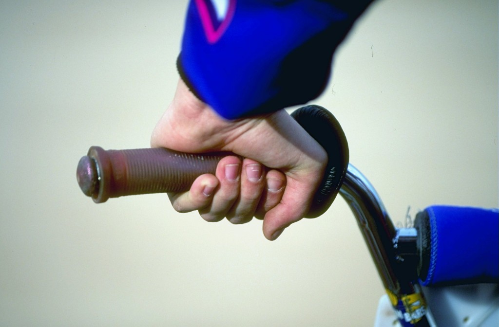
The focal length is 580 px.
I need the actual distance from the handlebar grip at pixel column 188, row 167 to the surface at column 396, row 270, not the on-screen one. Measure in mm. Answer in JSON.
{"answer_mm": 151}
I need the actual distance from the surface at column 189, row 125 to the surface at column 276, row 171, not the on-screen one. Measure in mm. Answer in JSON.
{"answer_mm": 68}
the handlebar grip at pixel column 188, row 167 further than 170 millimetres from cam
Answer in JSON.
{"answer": true}
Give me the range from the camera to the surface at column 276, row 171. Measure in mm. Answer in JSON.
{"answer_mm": 371}
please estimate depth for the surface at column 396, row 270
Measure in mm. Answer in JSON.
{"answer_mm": 372}
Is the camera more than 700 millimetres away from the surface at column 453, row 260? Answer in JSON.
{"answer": false}
